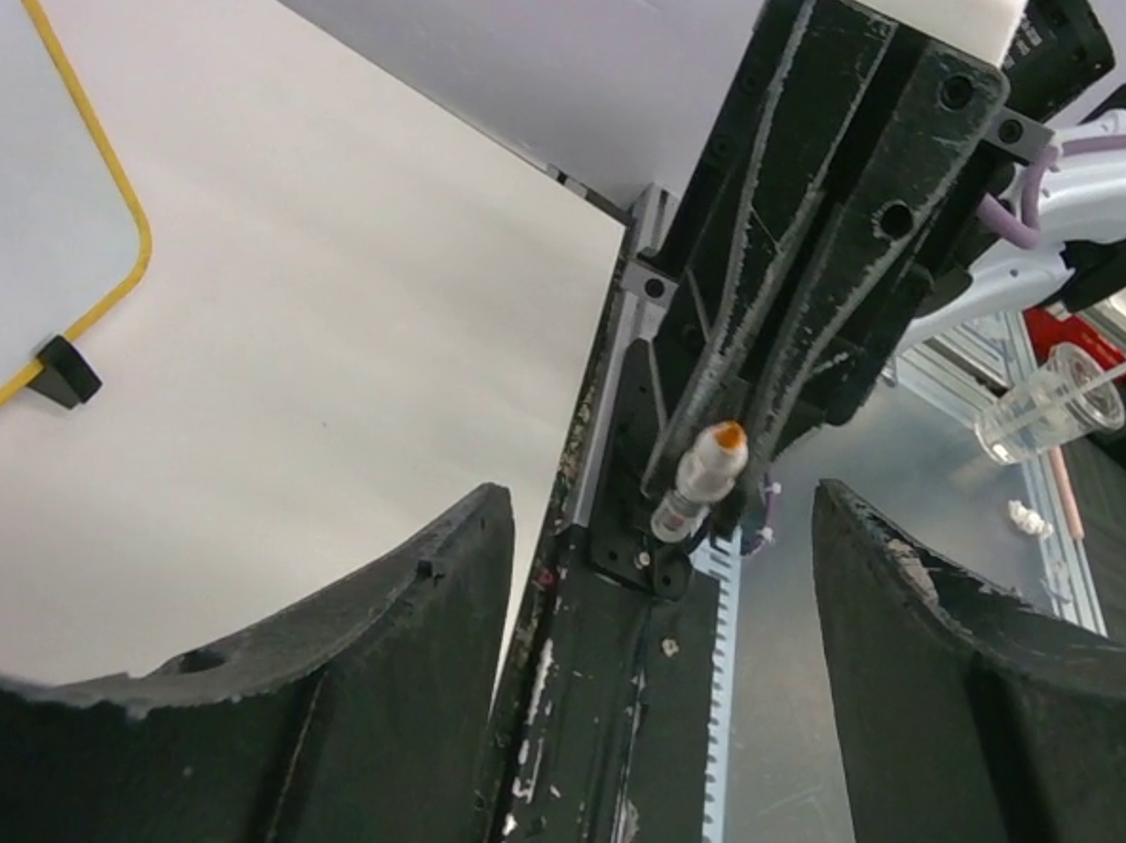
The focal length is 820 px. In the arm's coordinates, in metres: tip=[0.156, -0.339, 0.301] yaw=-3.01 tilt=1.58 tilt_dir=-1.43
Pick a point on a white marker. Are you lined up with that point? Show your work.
White marker: pixel (714, 458)
Where the gripper would land if it went straight down: (284, 822)
Error right in the picture ~ 0.010 m
Error up in the picture ~ 0.009 m
Picture right, in the arm's axes = (cos(yaw), sin(yaw)) = (cos(-3.01), sin(-3.01)) = (-0.991, -0.131)
Picture up, in the arm's axes = (-sin(yaw), cos(yaw)) = (0.131, -0.991)
Move = error right * picture right + error up * picture up = 0.010 * (-0.991, -0.131) + 0.009 * (0.131, -0.991) = (-0.009, -0.010) m
Goal = tip + move = (0.156, -0.339) + (-0.009, -0.010) = (0.147, -0.349) m
Distance to move = sqrt((-0.009)**2 + (-0.010)**2) = 0.013 m
Lined up (within 0.02 m)? 0.013 < 0.02, so yes
